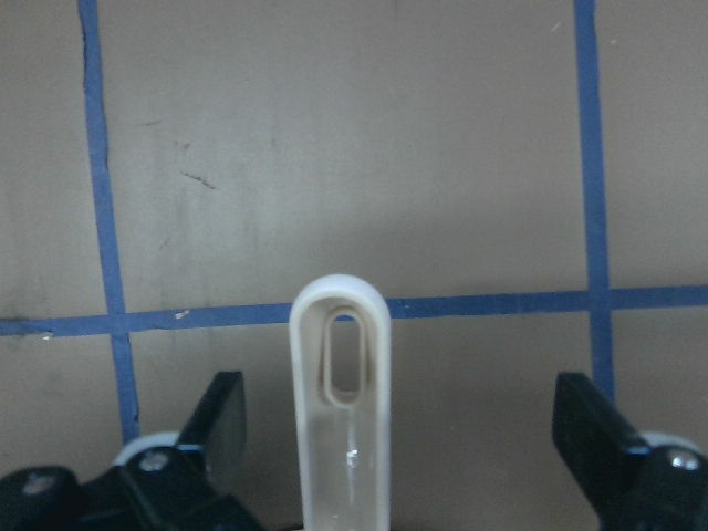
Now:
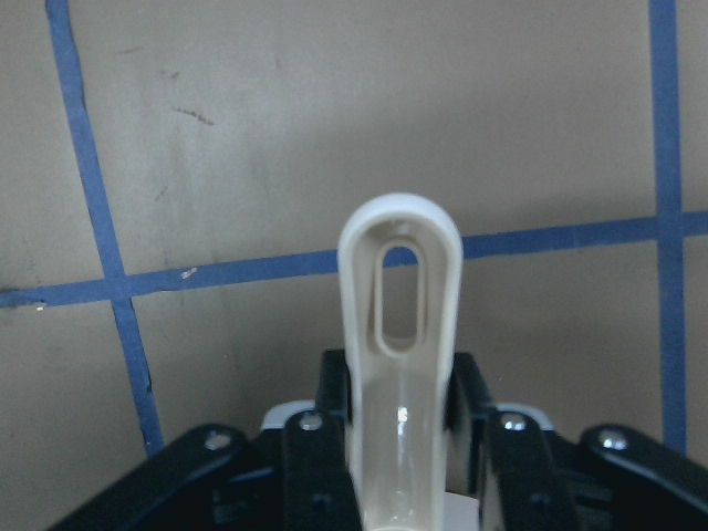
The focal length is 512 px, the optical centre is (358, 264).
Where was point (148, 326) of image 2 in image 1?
[141, 360]
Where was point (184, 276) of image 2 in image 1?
[177, 316]
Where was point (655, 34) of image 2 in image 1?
[588, 139]
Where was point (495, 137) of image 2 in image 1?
[452, 215]
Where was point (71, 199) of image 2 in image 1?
[86, 244]
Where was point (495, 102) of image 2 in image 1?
[453, 186]
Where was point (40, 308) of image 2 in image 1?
[46, 337]
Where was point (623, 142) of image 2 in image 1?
[560, 225]
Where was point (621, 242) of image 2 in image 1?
[558, 311]
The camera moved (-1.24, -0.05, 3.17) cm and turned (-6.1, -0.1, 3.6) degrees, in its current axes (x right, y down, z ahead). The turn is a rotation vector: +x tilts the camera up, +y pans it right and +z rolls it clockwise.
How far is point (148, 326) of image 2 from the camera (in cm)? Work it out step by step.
In image 1: (141, 360)
Lens distortion: small
With the camera's turn undone = (141, 360) rotated by (6.1, 0.1, -3.6) degrees = (150, 318)
Disparity in y = 318 - 326 = -8 px, too small to triangulate
Depth ≈ 22.9 cm
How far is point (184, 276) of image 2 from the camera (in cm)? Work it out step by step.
In image 1: (177, 316)
Lens distortion: small
With the camera's turn undone = (177, 316) rotated by (6.1, 0.1, -3.6) degrees = (181, 272)
Disparity in y = 272 - 276 = -4 px, too small to triangulate
Depth ≈ 22.4 cm
